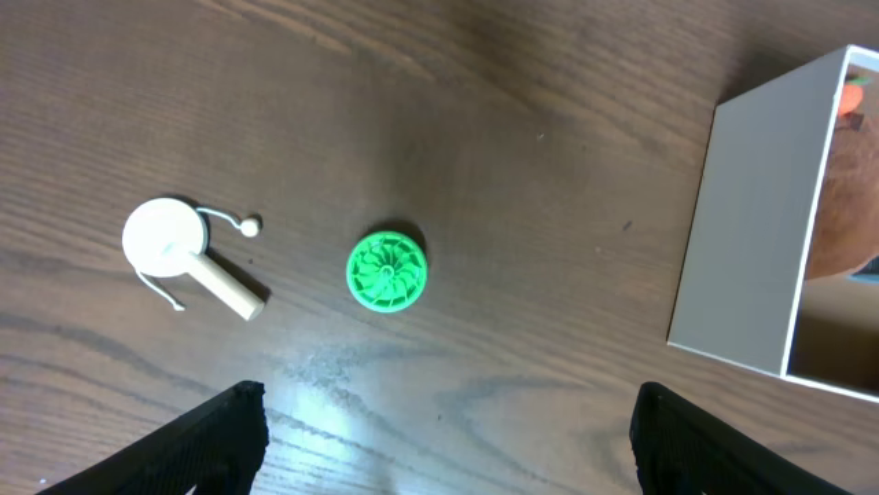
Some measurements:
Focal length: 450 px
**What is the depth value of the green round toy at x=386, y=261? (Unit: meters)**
0.287

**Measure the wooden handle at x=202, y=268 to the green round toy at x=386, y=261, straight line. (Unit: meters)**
0.118

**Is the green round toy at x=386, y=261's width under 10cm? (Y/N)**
Y.

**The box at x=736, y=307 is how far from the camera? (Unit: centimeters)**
27.4

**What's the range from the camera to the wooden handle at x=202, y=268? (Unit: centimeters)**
28.4

